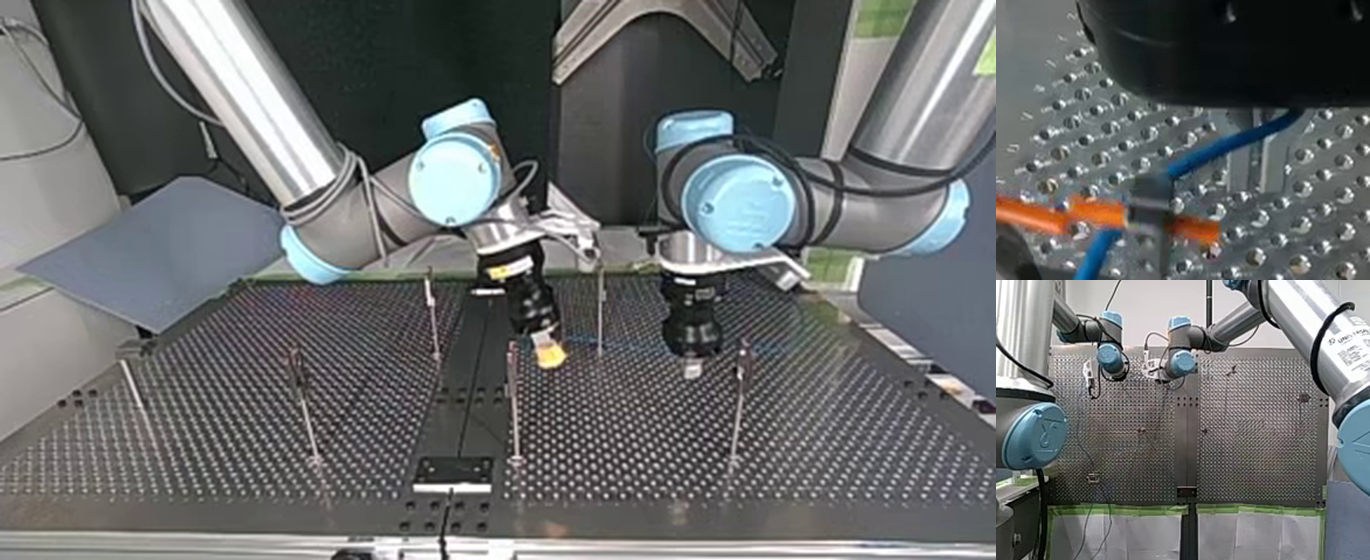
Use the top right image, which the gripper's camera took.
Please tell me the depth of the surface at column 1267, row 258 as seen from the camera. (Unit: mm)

252 millimetres.

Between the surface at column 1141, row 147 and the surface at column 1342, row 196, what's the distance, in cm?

10.2 centimetres.

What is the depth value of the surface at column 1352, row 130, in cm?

29.8 centimetres.

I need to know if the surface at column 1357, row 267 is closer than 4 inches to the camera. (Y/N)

N.

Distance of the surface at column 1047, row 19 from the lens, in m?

0.346 metres.

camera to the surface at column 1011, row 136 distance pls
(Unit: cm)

29.2 centimetres.

